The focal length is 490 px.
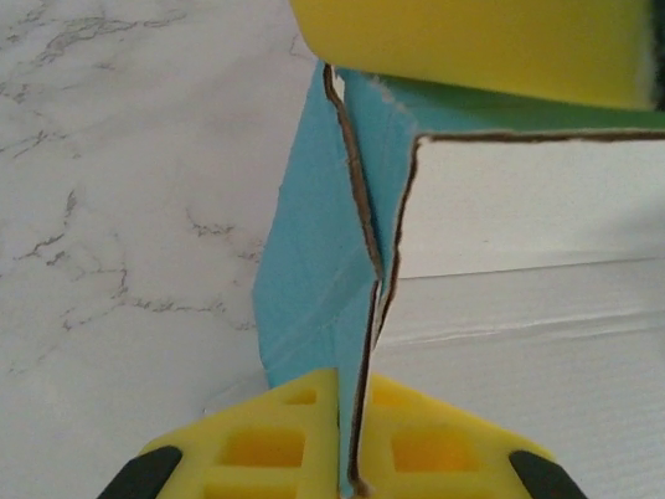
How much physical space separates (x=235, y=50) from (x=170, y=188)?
7.8 centimetres

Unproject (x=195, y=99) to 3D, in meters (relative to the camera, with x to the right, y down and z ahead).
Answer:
(-0.058, -0.064, 0.208)

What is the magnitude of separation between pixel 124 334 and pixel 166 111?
0.094 metres

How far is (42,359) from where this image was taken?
0.156 metres

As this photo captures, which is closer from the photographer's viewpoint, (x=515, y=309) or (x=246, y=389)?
(x=246, y=389)

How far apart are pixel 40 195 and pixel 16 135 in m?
0.027

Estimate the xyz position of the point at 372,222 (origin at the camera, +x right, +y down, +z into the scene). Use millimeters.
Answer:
(5, -4, 65)

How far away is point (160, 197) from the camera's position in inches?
7.37

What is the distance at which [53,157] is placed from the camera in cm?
18.3

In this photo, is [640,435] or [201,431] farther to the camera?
[640,435]

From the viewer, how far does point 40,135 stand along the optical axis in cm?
18.5

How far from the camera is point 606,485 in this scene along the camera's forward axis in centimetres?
18.6

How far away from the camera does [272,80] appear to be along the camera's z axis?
0.222 meters

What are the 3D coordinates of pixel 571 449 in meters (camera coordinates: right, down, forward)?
(0.094, 0.079, 0.188)

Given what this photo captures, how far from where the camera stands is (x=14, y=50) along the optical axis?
0.643 ft

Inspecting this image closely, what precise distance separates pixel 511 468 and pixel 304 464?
0.085 feet

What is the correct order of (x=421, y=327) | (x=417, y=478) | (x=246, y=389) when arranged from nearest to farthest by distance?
(x=417, y=478)
(x=246, y=389)
(x=421, y=327)

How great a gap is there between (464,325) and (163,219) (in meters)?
0.126

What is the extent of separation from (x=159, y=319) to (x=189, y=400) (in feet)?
0.097

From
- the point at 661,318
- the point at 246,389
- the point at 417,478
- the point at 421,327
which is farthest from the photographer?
the point at 661,318

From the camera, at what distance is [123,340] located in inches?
6.47

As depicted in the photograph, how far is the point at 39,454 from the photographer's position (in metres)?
0.146

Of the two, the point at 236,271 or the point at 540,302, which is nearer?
the point at 236,271
